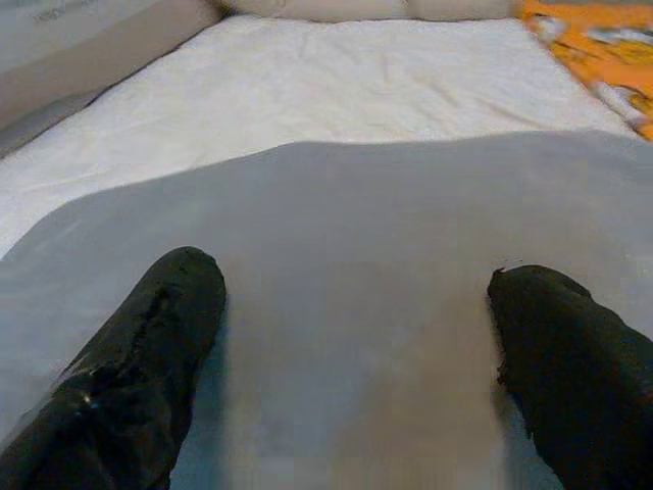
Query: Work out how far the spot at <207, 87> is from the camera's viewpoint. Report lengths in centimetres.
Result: 63.9
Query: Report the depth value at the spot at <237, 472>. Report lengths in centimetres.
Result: 8.0
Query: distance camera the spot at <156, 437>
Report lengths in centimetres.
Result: 6.3
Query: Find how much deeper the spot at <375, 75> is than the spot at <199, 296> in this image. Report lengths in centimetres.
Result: 58.6
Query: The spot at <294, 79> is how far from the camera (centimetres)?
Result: 66.2
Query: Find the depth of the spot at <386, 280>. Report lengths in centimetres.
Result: 11.6
